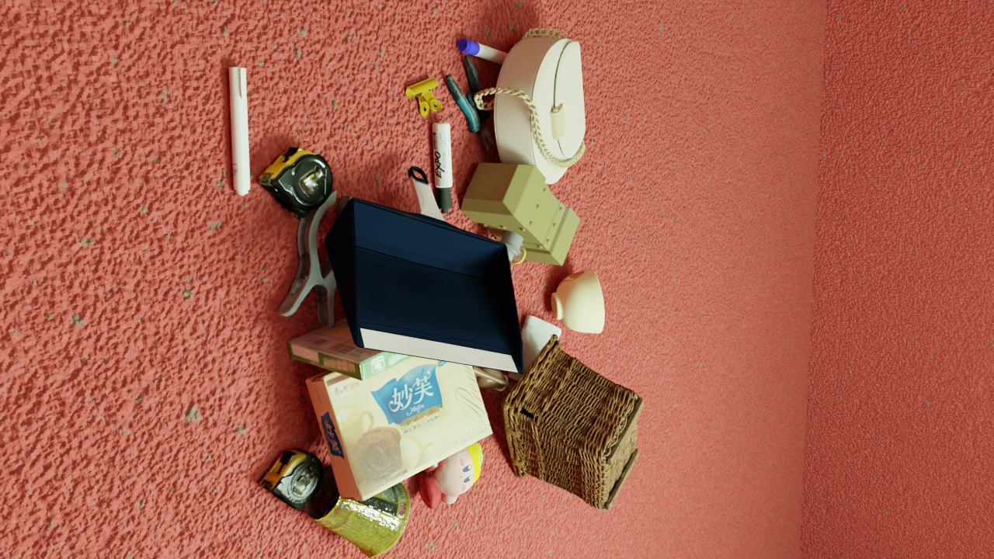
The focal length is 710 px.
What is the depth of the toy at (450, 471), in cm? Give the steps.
Edges: (418, 492), (483, 456)
True size parallel to the image plane: about 11.3 cm
Size in the image = sqrt((483 - 418)^2 + (492 - 456)^2) = 74 px
Depth = focal length * true size / size in the image = 710 * 11.3 / 74 = 108.4 cm
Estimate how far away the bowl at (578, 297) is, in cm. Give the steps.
Edges: (587, 269), (587, 333)
True size parallel to the image plane: about 11.5 cm
Size in the image = 333 - 269 = 64 px
Depth = focal length * true size / size in the image = 710 * 11.5 / 64 = 127.6 cm
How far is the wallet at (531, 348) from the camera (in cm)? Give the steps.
Edges: (536, 316), (517, 380)
True size parallel to the image plane: about 11.5 cm
Size in the image = sqrt((536 - 517)^2 + (380 - 316)^2) = 67 px
Depth = focal length * true size / size in the image = 710 * 11.5 / 67 = 121.9 cm
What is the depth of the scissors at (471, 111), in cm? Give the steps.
Edges: (463, 58), (494, 148)
True size parallel to the image plane: about 14.0 cm
Size in the image = sqrt((494 - 463)^2 + (148 - 58)^2) = 95 px
Depth = focal length * true size / size in the image = 710 * 14.0 / 95 = 104.6 cm
